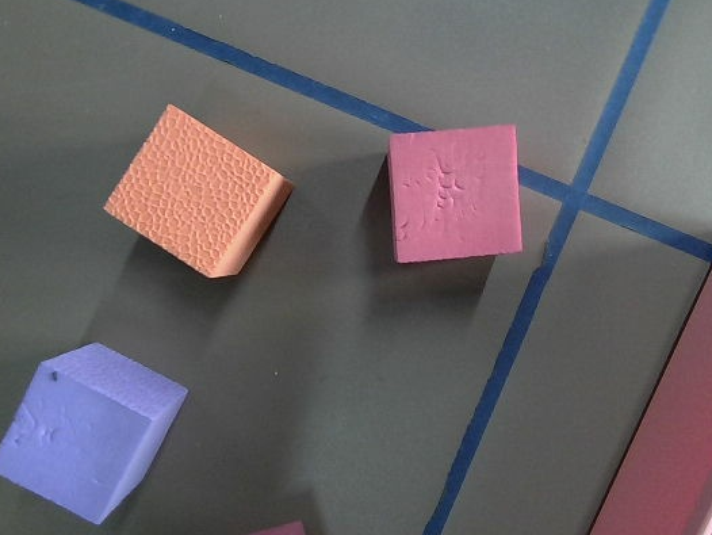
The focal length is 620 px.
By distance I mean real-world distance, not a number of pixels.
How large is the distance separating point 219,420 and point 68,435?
82 millimetres

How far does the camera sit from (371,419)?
355 mm

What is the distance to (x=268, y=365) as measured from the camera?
35.6cm

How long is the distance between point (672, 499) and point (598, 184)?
16.6cm

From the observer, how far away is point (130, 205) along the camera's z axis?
0.972 ft

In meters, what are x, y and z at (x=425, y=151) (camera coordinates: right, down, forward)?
(0.033, -0.055, 0.292)

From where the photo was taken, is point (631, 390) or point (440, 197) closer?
point (440, 197)

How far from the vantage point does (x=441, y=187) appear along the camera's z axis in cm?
29.2

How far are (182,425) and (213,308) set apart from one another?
70mm

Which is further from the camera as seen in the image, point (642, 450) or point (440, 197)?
point (642, 450)

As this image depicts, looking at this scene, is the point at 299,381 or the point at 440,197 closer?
the point at 440,197

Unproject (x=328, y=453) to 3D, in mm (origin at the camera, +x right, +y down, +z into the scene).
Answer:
(-16, 106, 357)

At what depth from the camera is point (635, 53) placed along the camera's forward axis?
342 mm

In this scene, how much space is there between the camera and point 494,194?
289 mm

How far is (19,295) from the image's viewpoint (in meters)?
0.36

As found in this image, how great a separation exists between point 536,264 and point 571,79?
4.13 inches

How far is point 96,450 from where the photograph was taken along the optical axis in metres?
0.30

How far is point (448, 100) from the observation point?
0.35 m

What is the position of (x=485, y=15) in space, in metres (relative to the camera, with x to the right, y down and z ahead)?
(0.072, -0.139, 0.344)

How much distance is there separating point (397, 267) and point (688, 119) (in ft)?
0.60

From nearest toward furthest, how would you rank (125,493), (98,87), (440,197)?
1. (440,197)
2. (125,493)
3. (98,87)

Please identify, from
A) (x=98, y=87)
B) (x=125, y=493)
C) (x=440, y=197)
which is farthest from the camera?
(x=98, y=87)

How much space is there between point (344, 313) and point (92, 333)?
143 millimetres
